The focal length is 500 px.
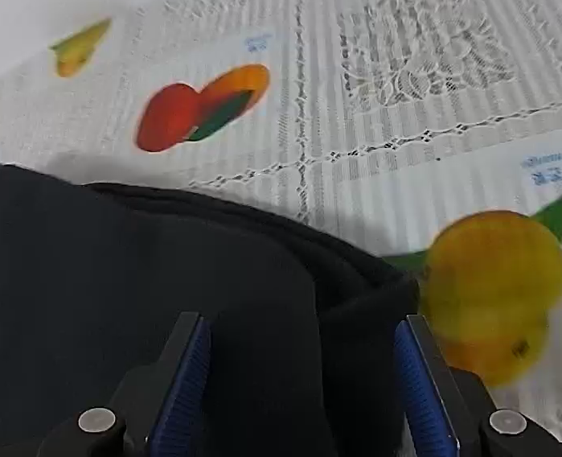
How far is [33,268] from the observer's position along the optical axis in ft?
0.593

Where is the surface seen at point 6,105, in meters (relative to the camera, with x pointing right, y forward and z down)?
(-0.232, 0.364, -0.099)

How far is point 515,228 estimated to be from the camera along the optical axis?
165 mm

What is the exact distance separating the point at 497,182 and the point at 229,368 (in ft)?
0.387

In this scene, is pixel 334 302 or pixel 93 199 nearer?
pixel 334 302

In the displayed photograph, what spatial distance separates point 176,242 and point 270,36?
0.151 metres

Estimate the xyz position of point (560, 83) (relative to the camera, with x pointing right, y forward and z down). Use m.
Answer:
(0.119, 0.181, -0.061)

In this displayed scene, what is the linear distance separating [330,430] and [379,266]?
61mm

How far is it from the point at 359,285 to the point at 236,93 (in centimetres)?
13.6

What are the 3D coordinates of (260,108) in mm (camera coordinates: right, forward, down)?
(-10, 242, -59)

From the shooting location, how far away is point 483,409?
82 mm

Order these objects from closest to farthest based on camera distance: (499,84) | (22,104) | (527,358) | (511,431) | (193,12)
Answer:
(511,431), (527,358), (499,84), (193,12), (22,104)

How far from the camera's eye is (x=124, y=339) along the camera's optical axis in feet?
0.512

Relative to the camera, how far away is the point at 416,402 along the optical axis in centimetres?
9.5

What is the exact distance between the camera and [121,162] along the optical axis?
10.47 inches

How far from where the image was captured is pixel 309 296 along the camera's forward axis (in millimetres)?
148

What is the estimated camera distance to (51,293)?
173 millimetres

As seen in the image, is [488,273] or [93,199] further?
[93,199]

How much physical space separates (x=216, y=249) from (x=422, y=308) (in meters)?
0.073

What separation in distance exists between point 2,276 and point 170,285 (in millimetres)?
81

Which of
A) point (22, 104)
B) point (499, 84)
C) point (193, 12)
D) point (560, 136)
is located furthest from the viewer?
point (22, 104)

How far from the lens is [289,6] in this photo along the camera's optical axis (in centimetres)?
27.3
